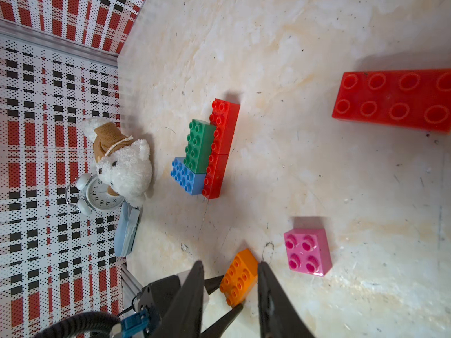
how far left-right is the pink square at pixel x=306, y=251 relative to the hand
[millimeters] Right by 69 mm
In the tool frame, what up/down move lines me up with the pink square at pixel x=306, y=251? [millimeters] Down by 46 mm
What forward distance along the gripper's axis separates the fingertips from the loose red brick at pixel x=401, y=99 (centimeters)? 6.3 cm
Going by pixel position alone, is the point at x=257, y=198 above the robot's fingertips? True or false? True
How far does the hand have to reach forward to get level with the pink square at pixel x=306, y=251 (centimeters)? 5.3 cm
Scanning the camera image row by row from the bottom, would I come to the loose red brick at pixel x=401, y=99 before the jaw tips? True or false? False
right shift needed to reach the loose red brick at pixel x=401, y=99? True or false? True
